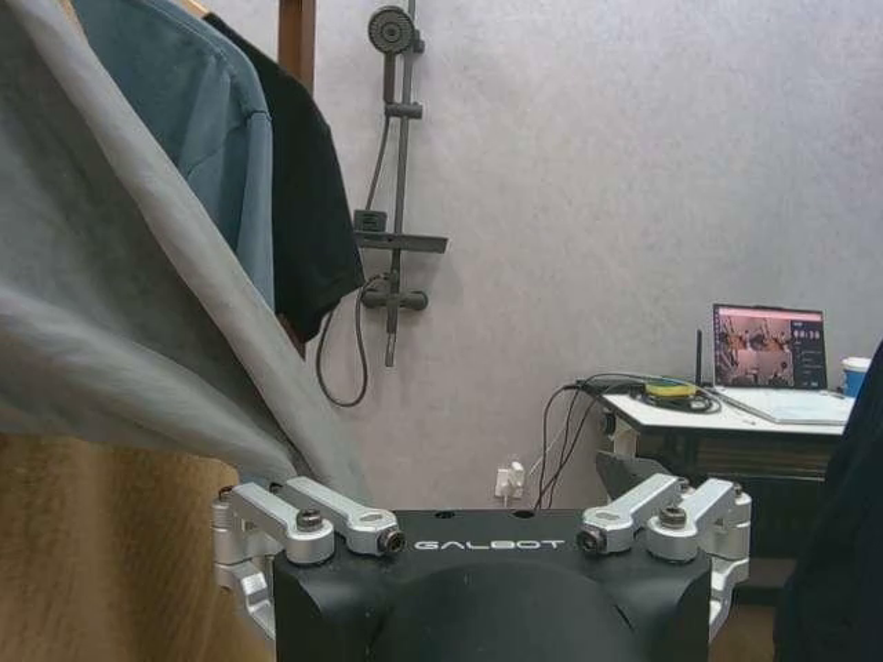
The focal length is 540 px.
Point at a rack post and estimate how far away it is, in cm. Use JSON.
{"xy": [297, 33], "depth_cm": 71.7}
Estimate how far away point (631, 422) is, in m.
1.20
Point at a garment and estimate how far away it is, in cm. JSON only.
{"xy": [311, 207], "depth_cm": 47.3}
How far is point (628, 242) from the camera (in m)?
1.60
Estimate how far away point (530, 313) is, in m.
1.61
